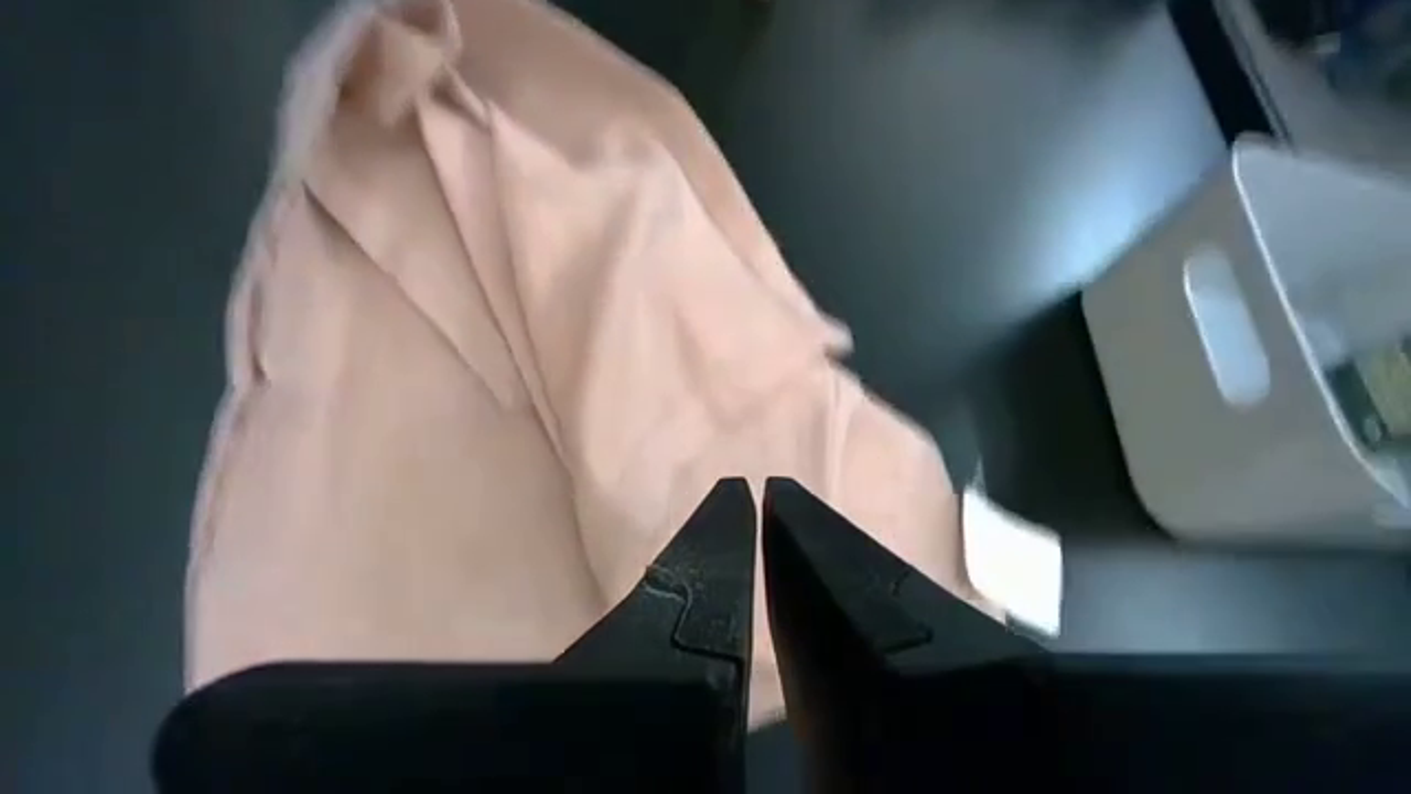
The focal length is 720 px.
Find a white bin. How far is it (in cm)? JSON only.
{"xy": [1257, 287], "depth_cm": 24.1}
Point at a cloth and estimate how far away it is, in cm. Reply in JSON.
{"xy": [536, 345], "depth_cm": 20.3}
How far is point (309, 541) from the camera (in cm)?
18.0
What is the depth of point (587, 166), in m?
0.24
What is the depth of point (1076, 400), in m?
0.30
